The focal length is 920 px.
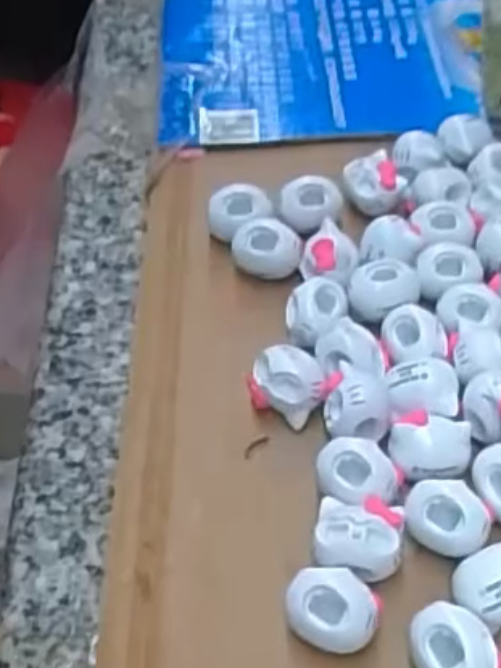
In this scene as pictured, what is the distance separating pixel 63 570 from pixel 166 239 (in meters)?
0.144

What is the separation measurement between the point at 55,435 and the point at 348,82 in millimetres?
220

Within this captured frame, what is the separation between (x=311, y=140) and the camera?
1.326ft

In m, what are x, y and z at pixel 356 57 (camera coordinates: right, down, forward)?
(0.052, -0.135, 0.445)

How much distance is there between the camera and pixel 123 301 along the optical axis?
361 mm

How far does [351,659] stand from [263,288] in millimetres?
147

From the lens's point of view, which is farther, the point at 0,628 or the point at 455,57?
the point at 455,57

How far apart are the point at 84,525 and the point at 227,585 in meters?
0.054

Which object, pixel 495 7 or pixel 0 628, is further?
pixel 495 7

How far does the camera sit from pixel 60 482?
1.017 feet

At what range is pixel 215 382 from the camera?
32.7 cm

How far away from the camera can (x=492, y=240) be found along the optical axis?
1.092 ft

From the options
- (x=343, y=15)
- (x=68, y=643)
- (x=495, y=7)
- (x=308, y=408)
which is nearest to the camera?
(x=68, y=643)

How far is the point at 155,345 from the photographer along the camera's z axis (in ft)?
1.134

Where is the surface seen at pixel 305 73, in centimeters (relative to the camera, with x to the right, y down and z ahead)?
(2.6, -12.4, 43.8)

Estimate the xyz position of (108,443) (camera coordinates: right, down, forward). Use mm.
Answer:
(-47, 37, 319)

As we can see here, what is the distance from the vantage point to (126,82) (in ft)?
1.493

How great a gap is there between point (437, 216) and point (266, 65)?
0.484 ft

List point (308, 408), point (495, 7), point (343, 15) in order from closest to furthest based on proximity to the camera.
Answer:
1. point (308, 408)
2. point (495, 7)
3. point (343, 15)

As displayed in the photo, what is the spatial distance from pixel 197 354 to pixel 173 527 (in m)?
0.072

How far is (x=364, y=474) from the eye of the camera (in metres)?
0.276

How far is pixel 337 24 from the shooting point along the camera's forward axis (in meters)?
0.465
